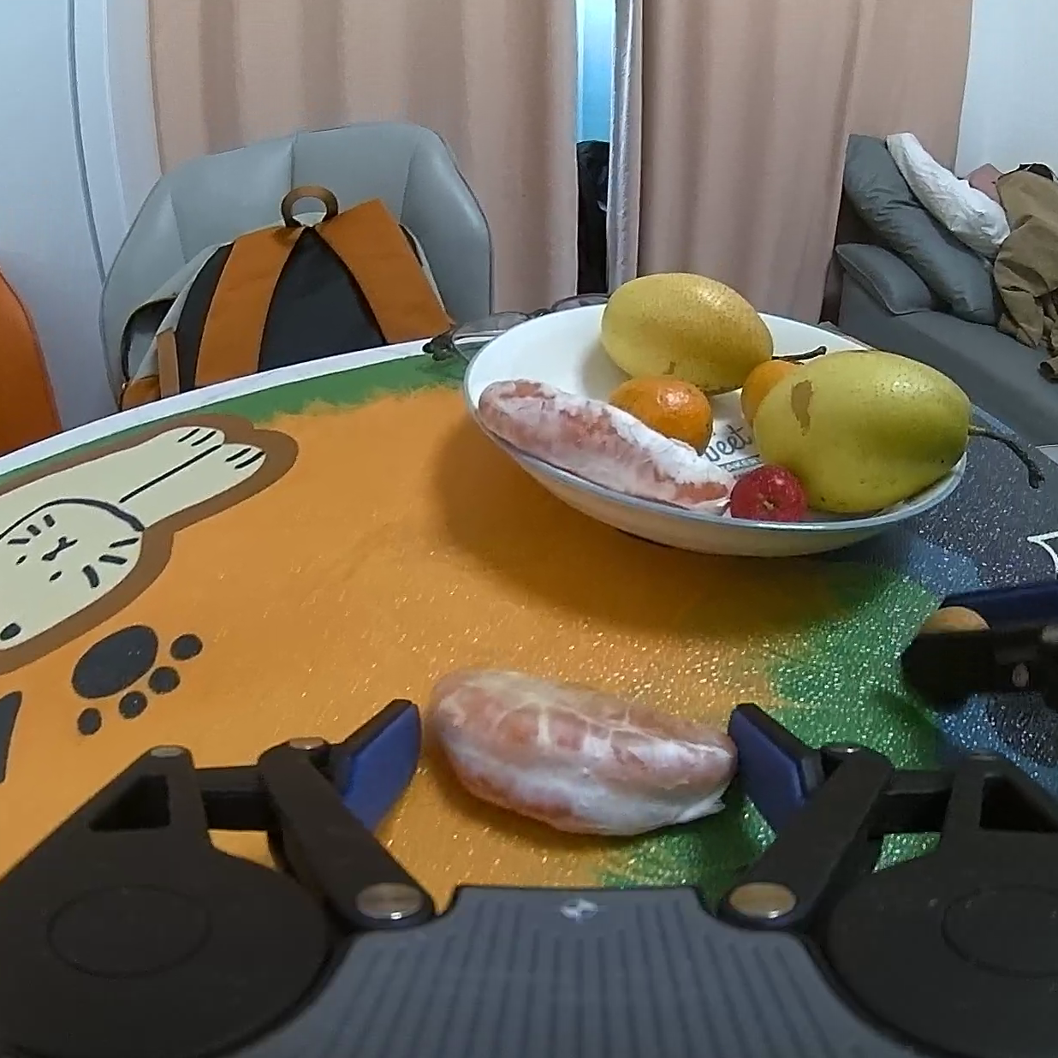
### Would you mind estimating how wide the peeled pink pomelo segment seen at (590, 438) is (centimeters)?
2.3 centimeters

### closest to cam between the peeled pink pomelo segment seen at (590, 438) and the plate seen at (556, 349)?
the peeled pink pomelo segment

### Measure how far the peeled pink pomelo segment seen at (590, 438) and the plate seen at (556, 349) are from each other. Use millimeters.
127 millimeters

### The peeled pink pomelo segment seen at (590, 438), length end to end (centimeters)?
8.7 centimeters

